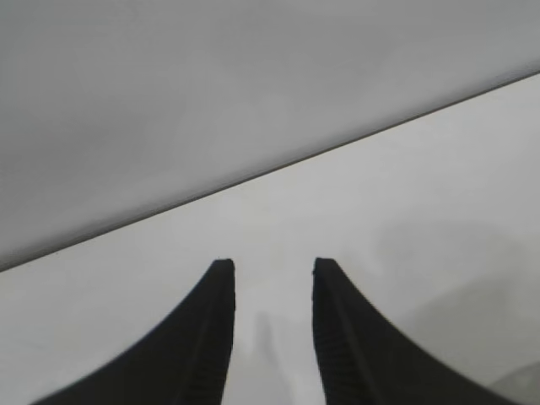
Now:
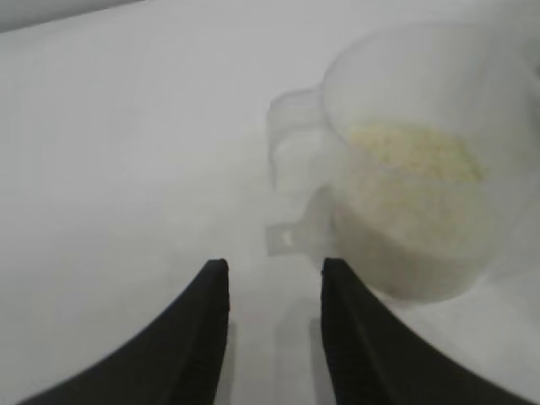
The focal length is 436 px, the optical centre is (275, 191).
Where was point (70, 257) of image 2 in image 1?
out of view
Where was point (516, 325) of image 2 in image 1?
out of view
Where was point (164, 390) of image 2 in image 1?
on the gripper
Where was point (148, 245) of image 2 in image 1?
out of view
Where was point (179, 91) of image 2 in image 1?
out of view
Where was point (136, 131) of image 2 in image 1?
out of view
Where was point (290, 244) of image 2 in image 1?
out of view
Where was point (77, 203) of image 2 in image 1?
out of view
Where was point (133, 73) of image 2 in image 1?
out of view
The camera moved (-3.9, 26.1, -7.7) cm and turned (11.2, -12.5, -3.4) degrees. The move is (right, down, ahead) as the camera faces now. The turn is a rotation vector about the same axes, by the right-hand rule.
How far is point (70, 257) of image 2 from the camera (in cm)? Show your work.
Same point in image 1: out of view, so can't triangulate
Depth ≈ 19.3 cm
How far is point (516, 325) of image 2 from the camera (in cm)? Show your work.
Same point in image 1: out of view, so can't triangulate
Depth ≈ 15.0 cm
